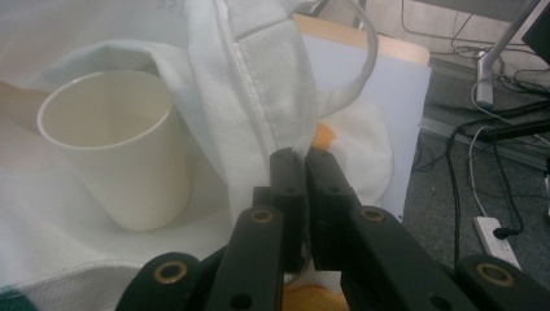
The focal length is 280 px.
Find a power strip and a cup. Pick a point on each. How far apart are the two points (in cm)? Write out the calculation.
Power strip: pixel (497, 246), depth ~ 88.6 cm
Cup: pixel (108, 117), depth ~ 19.1 cm
Gap across the image ~ 87.9 cm
Depth gap = 88.6 - 19.1 = 69.5 cm
Total distance = sqrt(gap across the image**2 + depth gap**2) = sqrt(87.9**2 + 69.5**2) = 112.1 cm
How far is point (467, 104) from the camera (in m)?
1.362
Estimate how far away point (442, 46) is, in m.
1.689
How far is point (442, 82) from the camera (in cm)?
146.9
